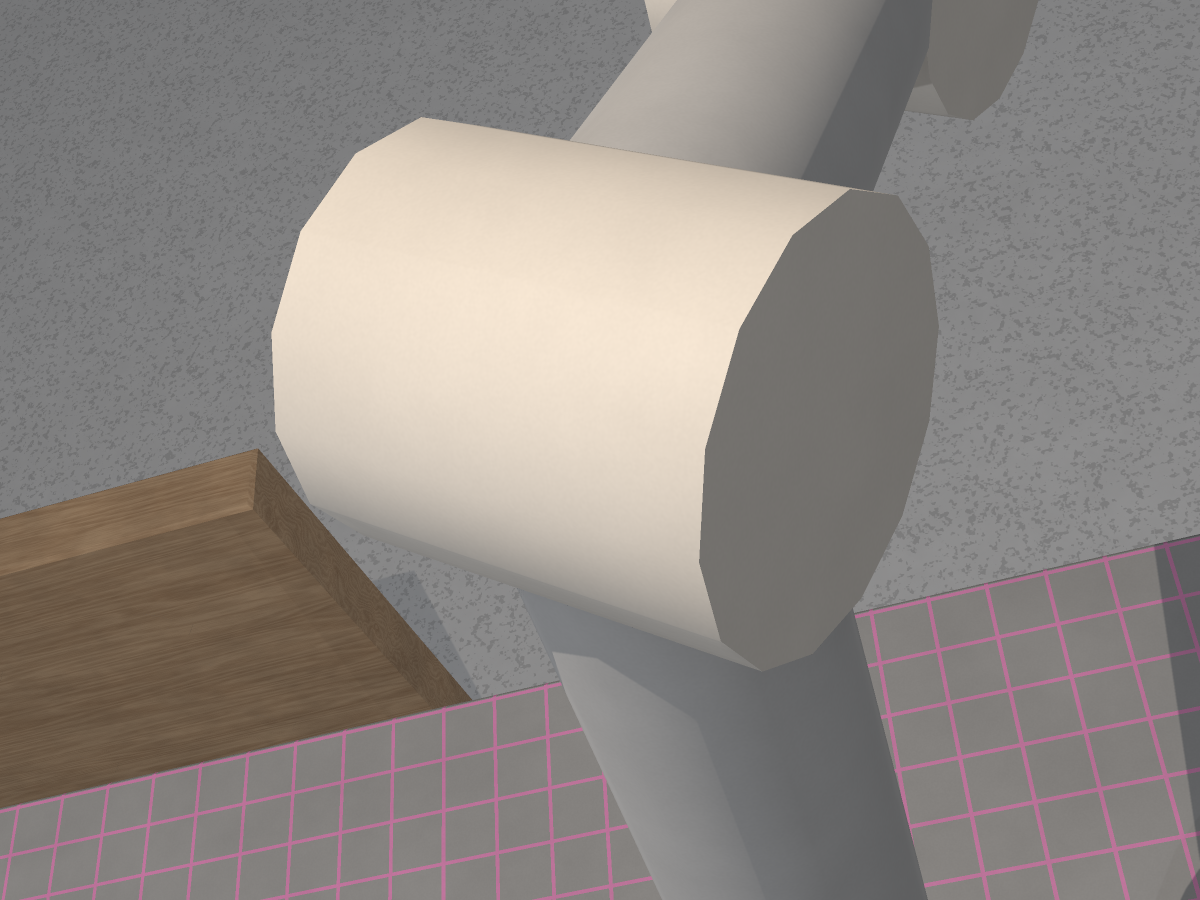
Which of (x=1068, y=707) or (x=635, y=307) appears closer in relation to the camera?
(x=635, y=307)

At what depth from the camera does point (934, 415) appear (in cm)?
201.3

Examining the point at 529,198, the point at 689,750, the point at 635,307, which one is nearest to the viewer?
the point at 635,307

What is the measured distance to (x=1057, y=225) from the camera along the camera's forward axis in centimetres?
211.1

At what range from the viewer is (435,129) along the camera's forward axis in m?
0.324

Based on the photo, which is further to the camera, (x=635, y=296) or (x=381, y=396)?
(x=381, y=396)

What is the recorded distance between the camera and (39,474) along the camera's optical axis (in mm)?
2475

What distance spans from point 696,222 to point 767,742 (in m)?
0.122

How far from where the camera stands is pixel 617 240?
11.11 inches

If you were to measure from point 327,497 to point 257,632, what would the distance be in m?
1.366

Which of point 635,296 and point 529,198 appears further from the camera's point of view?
point 529,198

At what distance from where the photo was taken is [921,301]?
1.038 ft

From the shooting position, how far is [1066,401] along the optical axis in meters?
1.963

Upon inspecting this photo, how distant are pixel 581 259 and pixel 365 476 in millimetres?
59

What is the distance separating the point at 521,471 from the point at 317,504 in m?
0.059

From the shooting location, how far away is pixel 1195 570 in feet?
2.458

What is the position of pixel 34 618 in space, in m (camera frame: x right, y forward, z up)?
(-0.520, 1.613, -0.155)

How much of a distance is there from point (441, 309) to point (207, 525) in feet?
4.145

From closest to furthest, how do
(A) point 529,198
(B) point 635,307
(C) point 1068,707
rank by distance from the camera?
(B) point 635,307 < (A) point 529,198 < (C) point 1068,707

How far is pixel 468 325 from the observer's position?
0.947 ft

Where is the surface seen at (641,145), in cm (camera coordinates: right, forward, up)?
(0.8, 33.1, 5.7)

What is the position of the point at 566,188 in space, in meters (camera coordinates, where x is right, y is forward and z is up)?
(-0.006, 0.294, 0.044)

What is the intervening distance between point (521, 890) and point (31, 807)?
0.926ft
